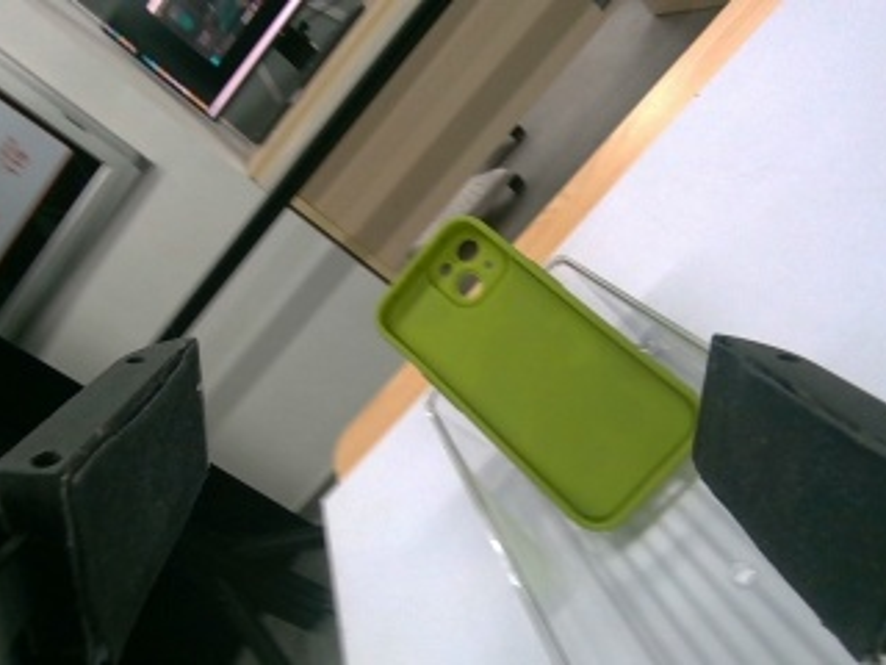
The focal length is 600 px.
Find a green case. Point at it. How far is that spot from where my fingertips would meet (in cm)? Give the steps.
Where the fingertips would meet: at (437, 371), depth ≈ 11.4 cm
Green case: at (568, 397), depth ≈ 27.4 cm
Forward = object depth - fingertip depth = 27.4 - 11.4 = 16.0 cm
Right of the fingertips ≈ 7.4 cm
Down from the fingertips ≈ 2.3 cm
Distance = √(forward² + right² + down²) = √(16.0² + 7.4² + 2.3²) = 17.8 cm
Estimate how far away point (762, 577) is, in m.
0.21
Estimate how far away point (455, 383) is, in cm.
29.7
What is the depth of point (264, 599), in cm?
137.9
